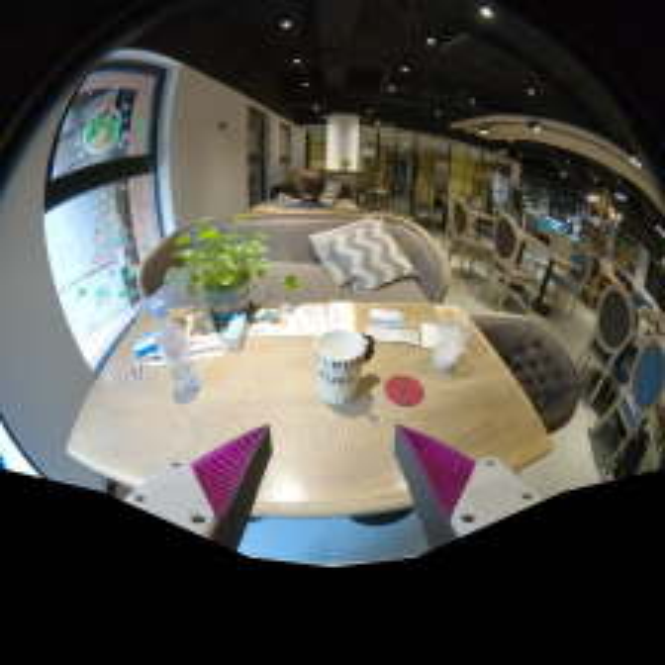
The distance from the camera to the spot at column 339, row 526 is 847 mm.
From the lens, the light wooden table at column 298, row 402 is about 517 mm away.
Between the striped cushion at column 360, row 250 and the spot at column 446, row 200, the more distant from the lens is the spot at column 446, row 200.
